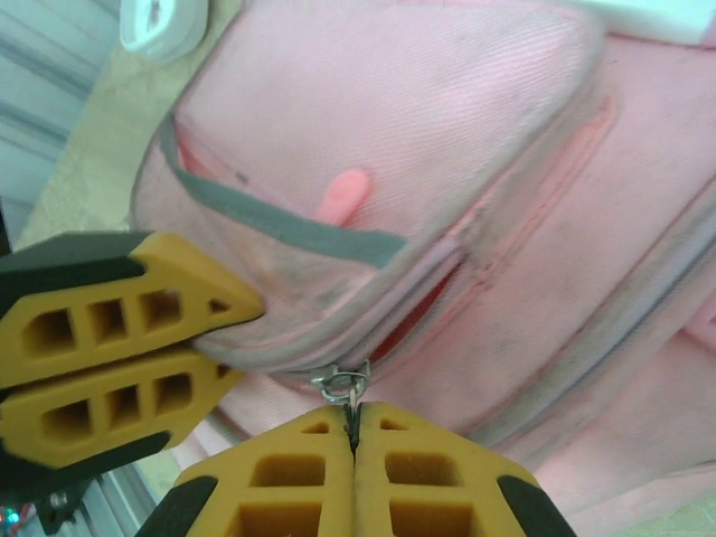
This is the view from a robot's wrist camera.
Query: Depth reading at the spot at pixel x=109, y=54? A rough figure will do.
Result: 589 millimetres
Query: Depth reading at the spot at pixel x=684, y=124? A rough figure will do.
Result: 116 millimetres
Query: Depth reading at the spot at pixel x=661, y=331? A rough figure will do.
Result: 112 millimetres
